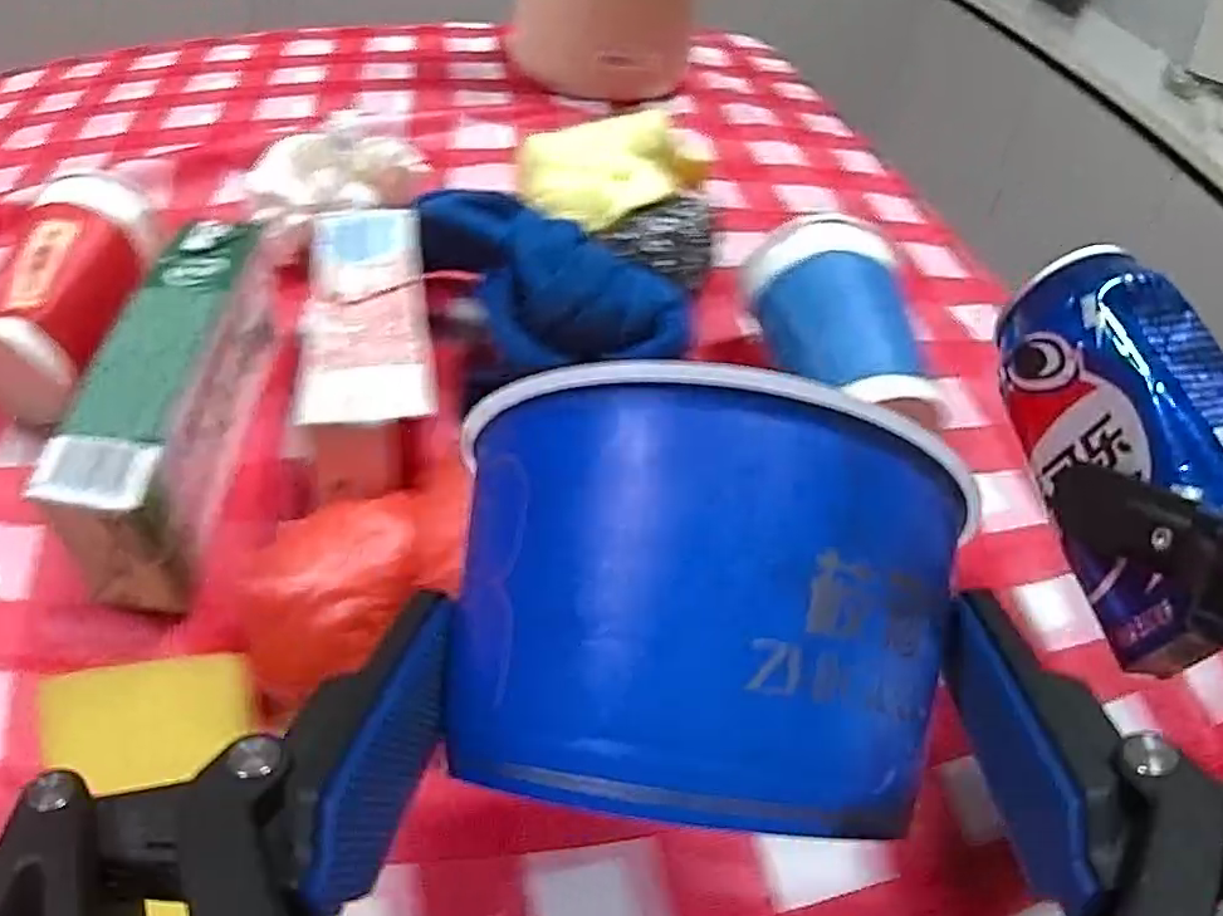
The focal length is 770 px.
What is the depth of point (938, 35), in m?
1.75
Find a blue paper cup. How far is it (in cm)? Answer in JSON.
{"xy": [835, 310], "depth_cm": 27.0}
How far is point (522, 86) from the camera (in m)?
0.47
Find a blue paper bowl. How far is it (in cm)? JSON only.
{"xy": [709, 587], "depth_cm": 8.0}
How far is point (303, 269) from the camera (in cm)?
29.9
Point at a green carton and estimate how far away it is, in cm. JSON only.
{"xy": [162, 411], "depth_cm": 17.2}
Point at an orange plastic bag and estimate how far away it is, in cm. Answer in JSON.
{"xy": [332, 587], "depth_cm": 16.5}
